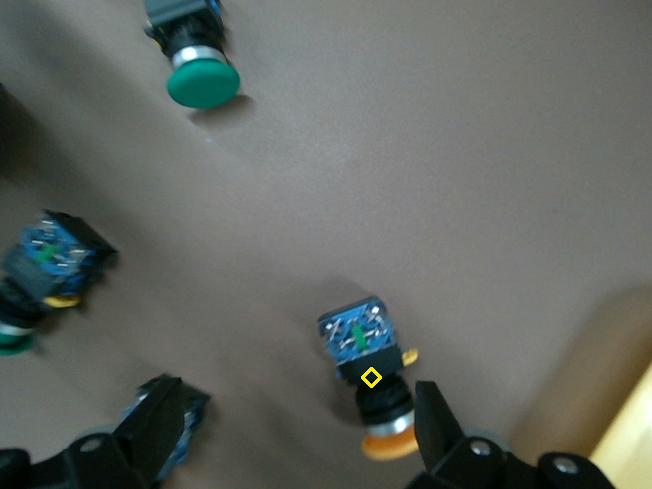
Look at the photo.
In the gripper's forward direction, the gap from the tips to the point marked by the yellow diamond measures 0.029 m.
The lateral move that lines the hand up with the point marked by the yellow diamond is 0.032 m right.
